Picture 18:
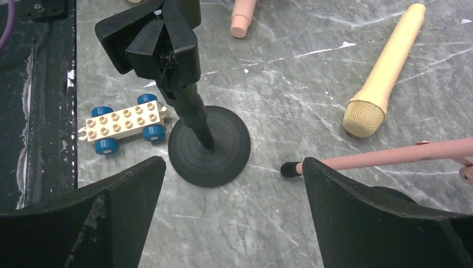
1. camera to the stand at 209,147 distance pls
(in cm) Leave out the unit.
31
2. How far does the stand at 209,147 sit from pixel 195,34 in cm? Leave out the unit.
20
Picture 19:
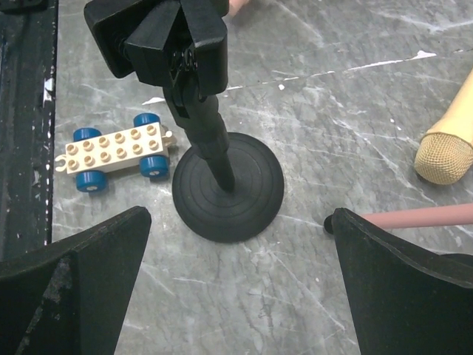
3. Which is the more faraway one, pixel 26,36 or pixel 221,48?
pixel 26,36
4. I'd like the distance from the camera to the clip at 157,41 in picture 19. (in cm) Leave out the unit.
11
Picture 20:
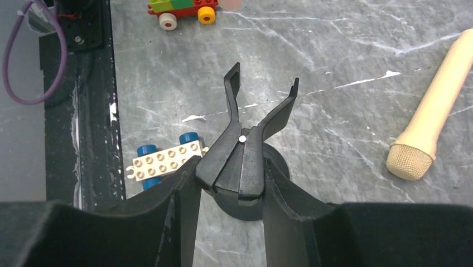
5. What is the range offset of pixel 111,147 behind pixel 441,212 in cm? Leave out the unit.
33
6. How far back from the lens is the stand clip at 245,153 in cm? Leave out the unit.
13
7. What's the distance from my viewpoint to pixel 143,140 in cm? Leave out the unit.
37
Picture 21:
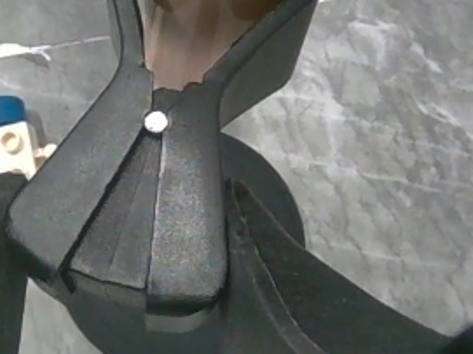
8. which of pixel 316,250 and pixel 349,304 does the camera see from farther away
pixel 316,250
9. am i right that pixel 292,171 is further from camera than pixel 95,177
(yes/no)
yes
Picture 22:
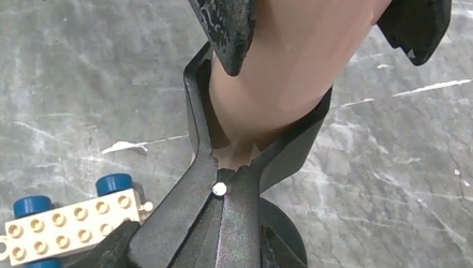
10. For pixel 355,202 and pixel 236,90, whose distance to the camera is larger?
pixel 355,202
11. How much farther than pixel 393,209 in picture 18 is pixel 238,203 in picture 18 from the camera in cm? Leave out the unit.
24
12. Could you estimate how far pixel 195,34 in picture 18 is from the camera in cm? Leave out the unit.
38
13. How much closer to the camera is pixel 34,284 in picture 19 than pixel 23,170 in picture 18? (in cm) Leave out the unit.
25
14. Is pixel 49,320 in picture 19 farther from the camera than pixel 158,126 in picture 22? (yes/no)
no
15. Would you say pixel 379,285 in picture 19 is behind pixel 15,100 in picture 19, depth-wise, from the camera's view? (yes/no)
no
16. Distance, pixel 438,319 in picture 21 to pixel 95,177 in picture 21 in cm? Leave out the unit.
26
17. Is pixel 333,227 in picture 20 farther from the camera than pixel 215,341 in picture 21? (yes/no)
no
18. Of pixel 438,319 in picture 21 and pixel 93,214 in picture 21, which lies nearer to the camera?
pixel 93,214 in picture 21
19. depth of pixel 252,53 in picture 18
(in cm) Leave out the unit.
37
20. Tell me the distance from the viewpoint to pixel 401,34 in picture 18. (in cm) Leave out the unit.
34
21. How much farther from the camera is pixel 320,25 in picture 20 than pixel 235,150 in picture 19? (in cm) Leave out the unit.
6
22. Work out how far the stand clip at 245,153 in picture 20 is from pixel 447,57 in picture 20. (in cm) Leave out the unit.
37
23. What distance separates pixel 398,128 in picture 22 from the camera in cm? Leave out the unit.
36
